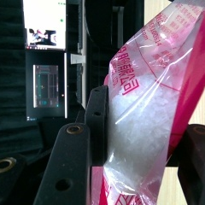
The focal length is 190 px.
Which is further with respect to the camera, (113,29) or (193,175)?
(113,29)

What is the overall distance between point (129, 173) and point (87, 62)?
120.1cm

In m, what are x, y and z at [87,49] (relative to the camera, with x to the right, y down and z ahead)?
(-0.097, -0.353, 1.231)

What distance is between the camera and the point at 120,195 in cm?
7.7

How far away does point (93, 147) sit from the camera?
8.1cm

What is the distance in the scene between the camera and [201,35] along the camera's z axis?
62 millimetres

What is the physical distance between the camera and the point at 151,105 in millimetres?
72

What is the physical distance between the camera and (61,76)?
1.68m

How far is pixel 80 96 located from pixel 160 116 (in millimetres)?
1500

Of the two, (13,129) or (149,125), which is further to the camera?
(13,129)

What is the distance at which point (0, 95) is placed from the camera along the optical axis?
1900 millimetres

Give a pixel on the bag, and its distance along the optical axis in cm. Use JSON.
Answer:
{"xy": [149, 111], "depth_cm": 7.3}

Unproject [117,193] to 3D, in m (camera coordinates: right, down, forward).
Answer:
(0.006, 0.038, 0.078)

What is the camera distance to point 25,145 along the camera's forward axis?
1967 millimetres

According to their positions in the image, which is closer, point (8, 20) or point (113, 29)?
point (113, 29)

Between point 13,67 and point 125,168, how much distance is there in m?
2.05

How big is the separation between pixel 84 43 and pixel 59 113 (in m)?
0.71

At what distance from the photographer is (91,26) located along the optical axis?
3.565 feet
